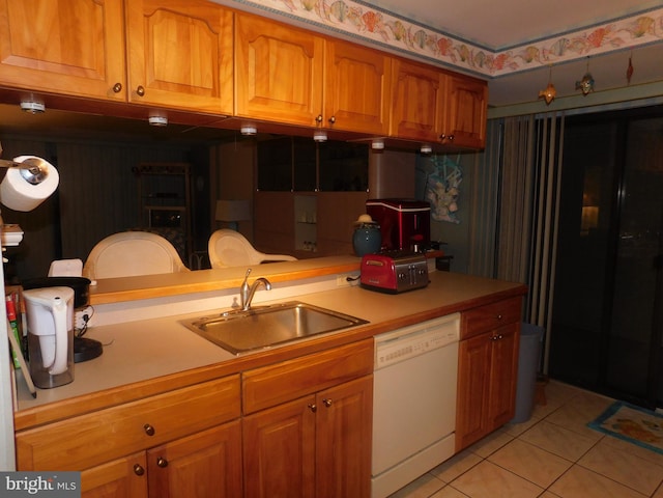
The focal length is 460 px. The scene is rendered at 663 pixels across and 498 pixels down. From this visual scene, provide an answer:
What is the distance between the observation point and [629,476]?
7.92ft

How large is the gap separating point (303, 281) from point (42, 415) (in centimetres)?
145

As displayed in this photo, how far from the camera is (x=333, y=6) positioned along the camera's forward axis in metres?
2.12

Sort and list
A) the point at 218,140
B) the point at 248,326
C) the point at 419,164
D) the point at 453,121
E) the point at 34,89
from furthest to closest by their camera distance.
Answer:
the point at 218,140 > the point at 419,164 > the point at 453,121 > the point at 248,326 > the point at 34,89

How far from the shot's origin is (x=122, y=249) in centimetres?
268

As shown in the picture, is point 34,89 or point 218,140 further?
point 218,140

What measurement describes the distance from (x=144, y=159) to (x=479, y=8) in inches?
239

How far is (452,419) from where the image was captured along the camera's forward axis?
7.85 ft

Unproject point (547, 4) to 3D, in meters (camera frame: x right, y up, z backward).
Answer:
(1.04, 1.17, -2.21)

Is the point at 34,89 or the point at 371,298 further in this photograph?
the point at 371,298

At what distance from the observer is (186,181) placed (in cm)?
663

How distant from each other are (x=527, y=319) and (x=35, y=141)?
6.54 metres

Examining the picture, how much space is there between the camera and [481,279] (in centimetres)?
297

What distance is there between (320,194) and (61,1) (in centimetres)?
297

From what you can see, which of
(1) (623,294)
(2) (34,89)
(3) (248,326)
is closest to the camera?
(2) (34,89)

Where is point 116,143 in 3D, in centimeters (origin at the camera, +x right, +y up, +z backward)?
(-318, 156, -680)

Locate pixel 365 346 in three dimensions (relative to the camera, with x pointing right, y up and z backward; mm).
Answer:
(139, -399, -1893)

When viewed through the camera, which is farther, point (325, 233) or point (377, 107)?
point (325, 233)

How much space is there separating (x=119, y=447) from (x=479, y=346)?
1.83 metres

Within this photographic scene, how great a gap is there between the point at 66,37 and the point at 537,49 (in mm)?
2414

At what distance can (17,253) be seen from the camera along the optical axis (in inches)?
226

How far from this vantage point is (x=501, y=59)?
2.87 metres

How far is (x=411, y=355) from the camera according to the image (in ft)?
6.93
